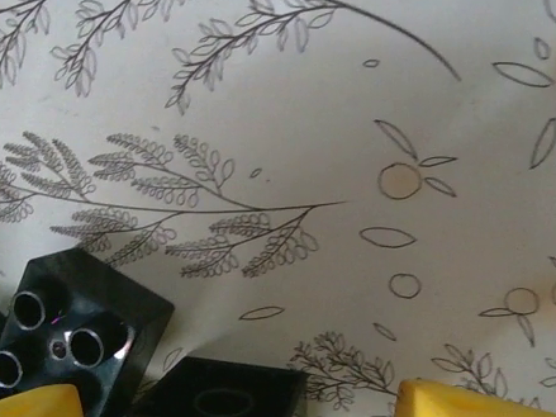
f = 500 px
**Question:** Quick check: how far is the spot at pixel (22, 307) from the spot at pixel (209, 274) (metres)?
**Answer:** 0.043

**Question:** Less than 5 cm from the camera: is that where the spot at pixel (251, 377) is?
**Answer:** no

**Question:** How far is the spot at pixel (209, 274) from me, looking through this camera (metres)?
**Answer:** 0.119

